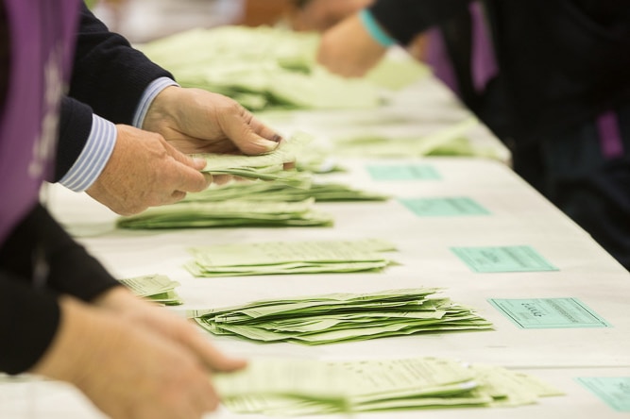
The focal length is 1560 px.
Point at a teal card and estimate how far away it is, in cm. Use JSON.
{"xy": [549, 313], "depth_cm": 159.9}
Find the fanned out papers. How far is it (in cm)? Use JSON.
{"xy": [374, 386], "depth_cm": 139.3}
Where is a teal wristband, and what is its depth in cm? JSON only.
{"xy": [375, 29], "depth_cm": 257.7}
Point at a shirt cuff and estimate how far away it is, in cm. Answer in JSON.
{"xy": [92, 156], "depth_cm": 159.8}
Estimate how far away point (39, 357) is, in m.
1.153
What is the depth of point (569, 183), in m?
2.456
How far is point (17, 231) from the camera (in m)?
1.234
